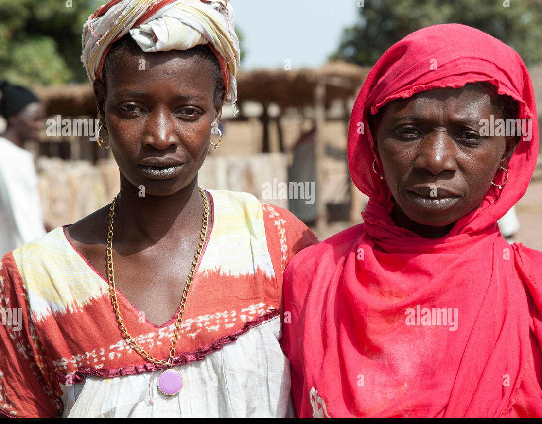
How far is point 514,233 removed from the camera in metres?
5.06

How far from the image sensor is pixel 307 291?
2032 millimetres

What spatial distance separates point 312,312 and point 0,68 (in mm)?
14018

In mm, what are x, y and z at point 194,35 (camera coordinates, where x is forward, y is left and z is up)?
(1926, 239, 552)

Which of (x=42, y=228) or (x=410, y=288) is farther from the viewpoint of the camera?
(x=42, y=228)

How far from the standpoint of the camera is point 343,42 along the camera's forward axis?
86.0ft

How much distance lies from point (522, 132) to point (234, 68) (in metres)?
0.99

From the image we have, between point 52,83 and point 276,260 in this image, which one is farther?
point 52,83

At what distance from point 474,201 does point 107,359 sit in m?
1.23

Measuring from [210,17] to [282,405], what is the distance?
1.28 meters

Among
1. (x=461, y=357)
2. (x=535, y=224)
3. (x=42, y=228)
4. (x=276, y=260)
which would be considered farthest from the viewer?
(x=535, y=224)

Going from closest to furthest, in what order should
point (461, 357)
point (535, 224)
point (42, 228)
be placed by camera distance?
point (461, 357)
point (42, 228)
point (535, 224)

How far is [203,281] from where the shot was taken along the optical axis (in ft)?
6.64

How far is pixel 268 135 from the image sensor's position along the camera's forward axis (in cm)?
1373

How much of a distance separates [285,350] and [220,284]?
1.05 ft

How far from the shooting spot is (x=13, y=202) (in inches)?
174

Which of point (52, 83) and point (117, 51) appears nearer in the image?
point (117, 51)

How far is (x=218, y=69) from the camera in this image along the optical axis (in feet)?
6.78

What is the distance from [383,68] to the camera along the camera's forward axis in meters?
1.97

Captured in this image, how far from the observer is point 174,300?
2002 mm

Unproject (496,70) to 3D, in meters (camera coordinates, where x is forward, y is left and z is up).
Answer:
(1.79, -0.66, 0.42)

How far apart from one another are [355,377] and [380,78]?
36.6 inches

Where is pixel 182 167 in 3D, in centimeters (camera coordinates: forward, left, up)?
(194, 28, 14)
